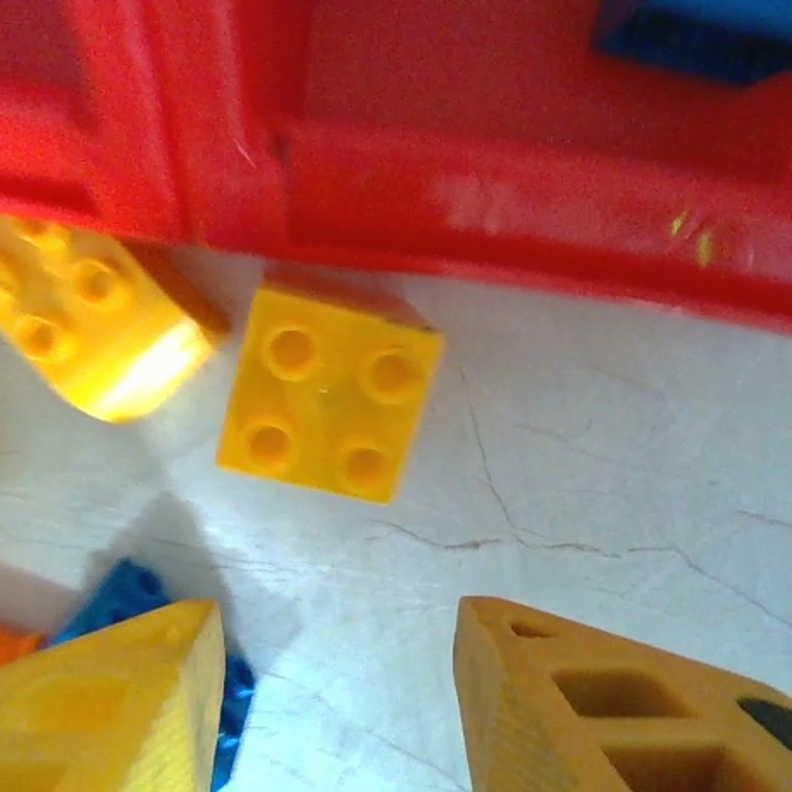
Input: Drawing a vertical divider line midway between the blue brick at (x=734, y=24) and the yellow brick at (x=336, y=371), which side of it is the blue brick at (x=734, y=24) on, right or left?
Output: right
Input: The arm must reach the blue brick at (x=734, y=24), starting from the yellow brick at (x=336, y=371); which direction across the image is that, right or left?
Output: right
